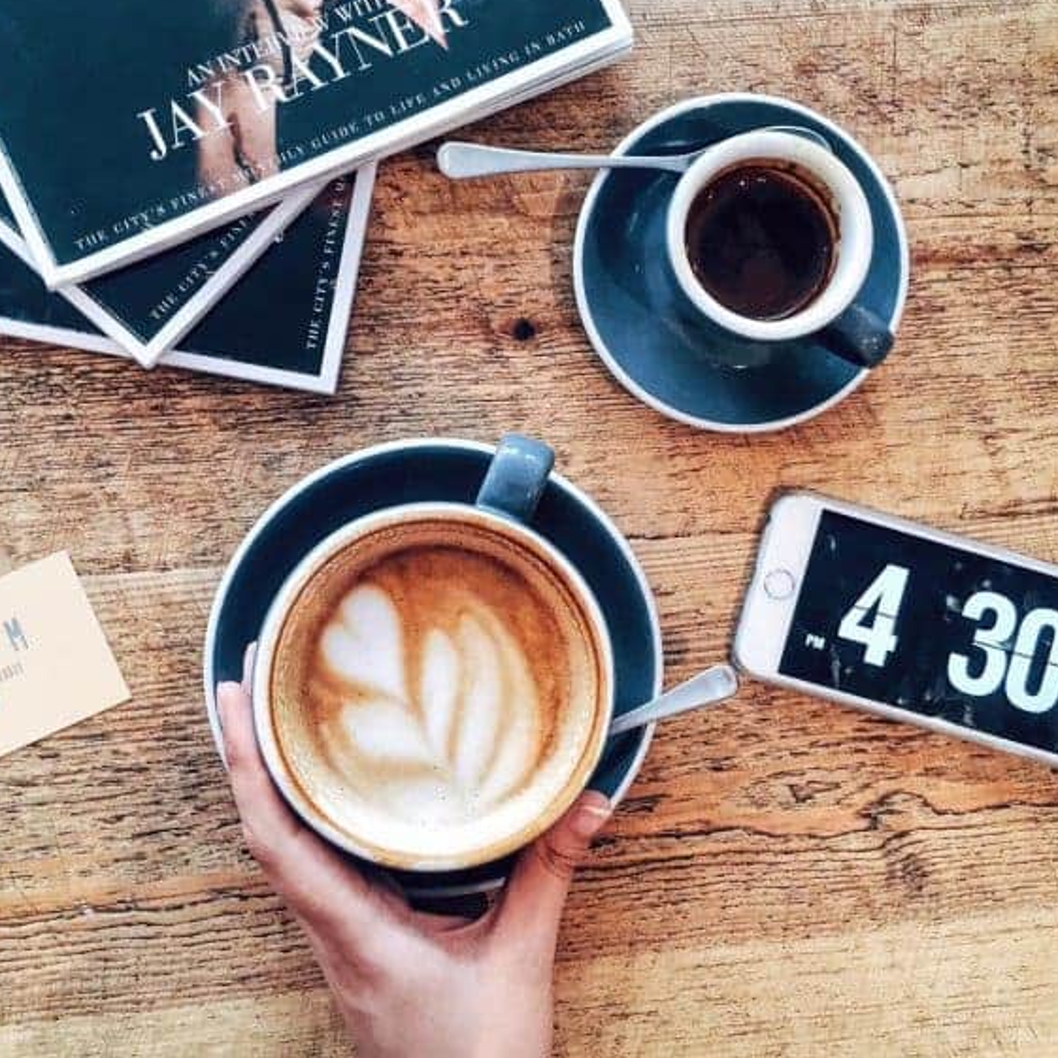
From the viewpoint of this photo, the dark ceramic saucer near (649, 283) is 65.3 cm away.
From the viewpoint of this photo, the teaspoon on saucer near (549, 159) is 63.6 cm away.
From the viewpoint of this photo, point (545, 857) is 63.5 cm away.
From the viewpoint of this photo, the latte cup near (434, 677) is 64.8 cm away.
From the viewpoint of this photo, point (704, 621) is 67.5 cm away.
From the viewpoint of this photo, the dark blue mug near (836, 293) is 62.3 cm away.
